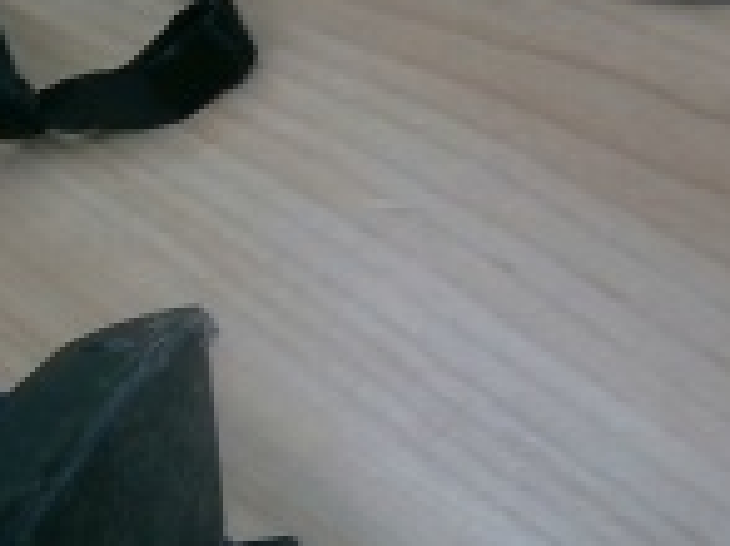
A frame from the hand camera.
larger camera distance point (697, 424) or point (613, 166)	point (613, 166)
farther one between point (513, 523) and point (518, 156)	point (518, 156)
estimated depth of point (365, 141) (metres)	0.21
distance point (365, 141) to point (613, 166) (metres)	0.05
